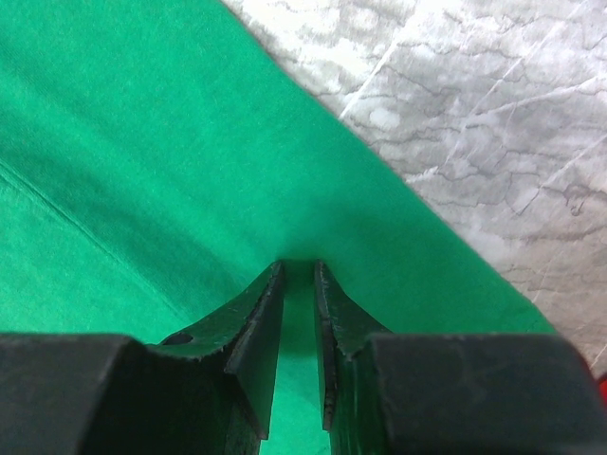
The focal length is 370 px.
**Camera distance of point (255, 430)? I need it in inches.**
Looks like 3.2 inches.

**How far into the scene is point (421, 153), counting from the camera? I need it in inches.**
About 5.1 inches.

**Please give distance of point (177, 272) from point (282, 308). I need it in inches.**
It's about 1.8 inches.

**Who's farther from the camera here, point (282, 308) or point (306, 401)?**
It's point (306, 401).

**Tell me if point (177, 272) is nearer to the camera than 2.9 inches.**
No.

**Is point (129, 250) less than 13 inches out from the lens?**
Yes.

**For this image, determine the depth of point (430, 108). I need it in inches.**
Point (430, 108) sits about 4.9 inches away.

